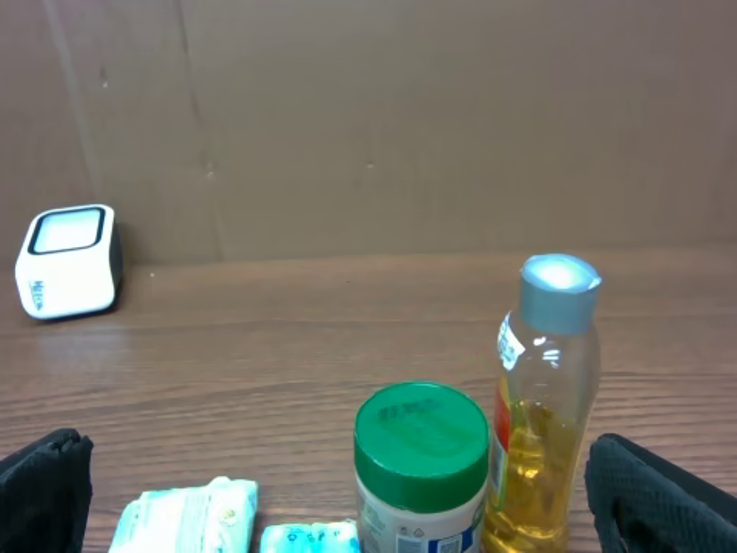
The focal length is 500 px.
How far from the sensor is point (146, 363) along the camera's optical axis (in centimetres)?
43.6

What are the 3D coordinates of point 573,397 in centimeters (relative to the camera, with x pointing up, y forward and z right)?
(-5.3, 22.2, 9.0)

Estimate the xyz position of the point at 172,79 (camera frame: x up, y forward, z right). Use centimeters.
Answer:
(21.9, 54.0, -21.7)

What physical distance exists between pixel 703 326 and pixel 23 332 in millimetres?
658

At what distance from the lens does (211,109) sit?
0.556 metres

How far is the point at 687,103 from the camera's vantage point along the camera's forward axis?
0.567m

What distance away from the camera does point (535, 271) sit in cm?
21.9

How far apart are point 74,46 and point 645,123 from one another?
0.642 m

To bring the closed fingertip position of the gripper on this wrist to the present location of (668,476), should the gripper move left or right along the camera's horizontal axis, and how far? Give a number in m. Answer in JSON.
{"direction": "right", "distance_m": 0.050}

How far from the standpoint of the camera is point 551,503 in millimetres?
244

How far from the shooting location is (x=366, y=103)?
0.557 metres

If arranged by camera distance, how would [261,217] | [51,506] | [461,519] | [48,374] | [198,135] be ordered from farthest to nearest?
[261,217]
[198,135]
[48,374]
[461,519]
[51,506]

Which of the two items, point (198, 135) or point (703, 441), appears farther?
point (198, 135)

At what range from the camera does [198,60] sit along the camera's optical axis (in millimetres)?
532

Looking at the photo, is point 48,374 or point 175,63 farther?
point 175,63

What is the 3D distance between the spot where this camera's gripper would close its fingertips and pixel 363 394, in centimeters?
30.2

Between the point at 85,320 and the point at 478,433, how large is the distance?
1.455 feet

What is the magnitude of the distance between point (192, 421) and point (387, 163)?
36.1 cm

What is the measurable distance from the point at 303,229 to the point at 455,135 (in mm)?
213

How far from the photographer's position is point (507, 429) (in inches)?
9.18

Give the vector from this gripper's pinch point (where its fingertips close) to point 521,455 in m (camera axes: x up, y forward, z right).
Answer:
(-0.049, 0.139, 0.075)

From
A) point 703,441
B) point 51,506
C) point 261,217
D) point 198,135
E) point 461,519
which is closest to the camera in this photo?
point 51,506

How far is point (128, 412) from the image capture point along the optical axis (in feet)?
1.246

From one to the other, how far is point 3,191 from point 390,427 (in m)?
0.612

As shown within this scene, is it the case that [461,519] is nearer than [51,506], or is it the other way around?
[51,506]

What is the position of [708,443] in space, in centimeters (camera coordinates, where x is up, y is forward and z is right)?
(-11.1, 33.8, 22.6)

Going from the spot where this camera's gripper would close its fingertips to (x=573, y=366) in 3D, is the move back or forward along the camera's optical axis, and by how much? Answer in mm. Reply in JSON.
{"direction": "forward", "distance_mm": 123}
